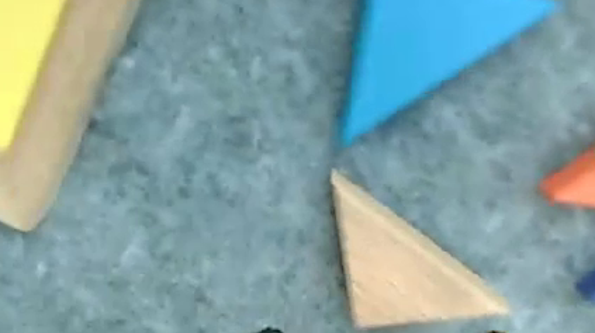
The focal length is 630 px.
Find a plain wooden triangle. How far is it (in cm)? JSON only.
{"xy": [405, 271], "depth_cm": 13.3}
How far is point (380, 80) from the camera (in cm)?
11.8
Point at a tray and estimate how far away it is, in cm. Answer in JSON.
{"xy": [82, 82], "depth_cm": 12.0}
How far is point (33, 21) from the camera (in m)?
0.115
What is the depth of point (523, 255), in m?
0.140
